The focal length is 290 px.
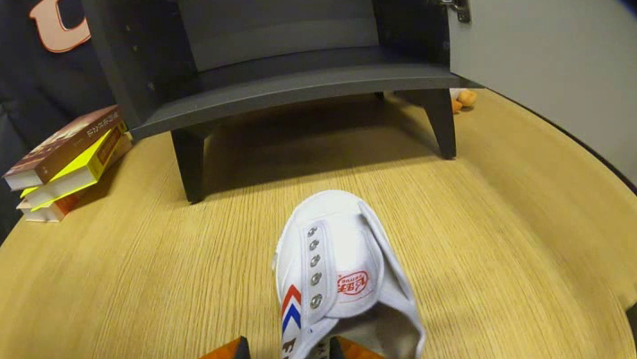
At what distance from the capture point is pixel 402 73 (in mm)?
283

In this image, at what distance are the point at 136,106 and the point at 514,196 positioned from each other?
15.76 inches

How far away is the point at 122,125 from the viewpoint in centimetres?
49.8

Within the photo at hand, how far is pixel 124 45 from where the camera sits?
21.5 cm

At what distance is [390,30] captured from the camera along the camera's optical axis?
1.375 feet

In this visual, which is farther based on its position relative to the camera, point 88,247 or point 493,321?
point 88,247

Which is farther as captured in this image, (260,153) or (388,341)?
(260,153)

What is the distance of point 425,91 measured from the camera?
325 millimetres

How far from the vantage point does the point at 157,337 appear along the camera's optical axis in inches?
6.77

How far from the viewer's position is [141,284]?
0.728 ft

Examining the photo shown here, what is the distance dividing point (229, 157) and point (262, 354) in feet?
1.073

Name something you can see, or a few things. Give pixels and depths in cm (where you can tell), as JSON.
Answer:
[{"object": "wooden floor", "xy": [114, 293], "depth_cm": 21.4}, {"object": "dark grey shoe cabinet", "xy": [284, 82], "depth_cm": 28.7}, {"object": "small orange toy", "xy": [465, 99], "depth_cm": 46.8}, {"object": "white canvas shoe", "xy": [342, 270]}]

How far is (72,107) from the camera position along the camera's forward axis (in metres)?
0.583

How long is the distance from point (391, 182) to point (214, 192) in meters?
0.209

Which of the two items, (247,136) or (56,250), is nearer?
(56,250)

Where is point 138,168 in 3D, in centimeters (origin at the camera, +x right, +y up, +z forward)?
(-31.5, 3.4, 45.2)

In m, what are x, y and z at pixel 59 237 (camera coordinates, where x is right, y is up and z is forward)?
(-0.391, -0.081, 0.309)

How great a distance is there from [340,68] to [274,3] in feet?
0.814
